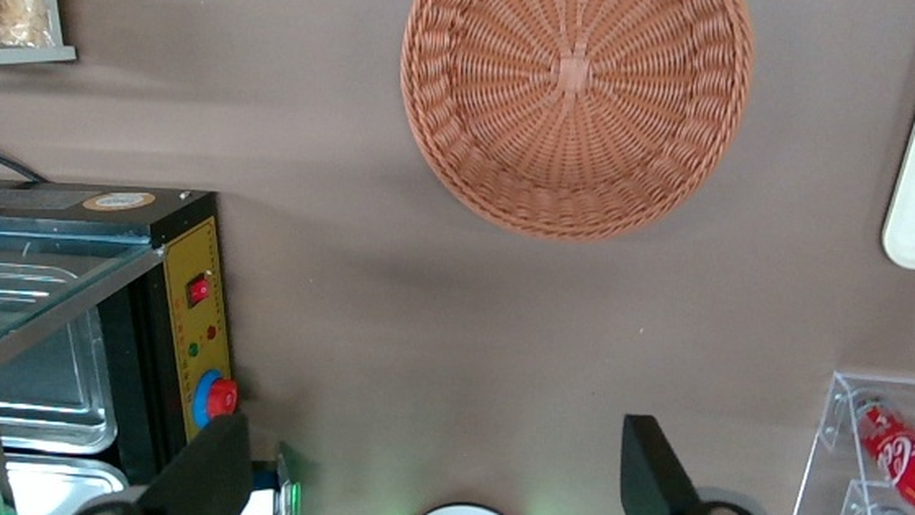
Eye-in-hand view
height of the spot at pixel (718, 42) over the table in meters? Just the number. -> 0.034
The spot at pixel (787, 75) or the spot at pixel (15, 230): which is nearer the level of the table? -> spot at pixel (787, 75)
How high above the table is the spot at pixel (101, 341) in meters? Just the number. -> 0.125
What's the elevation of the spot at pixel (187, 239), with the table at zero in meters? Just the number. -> 0.069
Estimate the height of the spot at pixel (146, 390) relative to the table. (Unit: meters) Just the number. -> 0.132
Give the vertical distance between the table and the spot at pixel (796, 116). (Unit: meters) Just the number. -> 0.000
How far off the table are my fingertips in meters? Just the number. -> 0.464
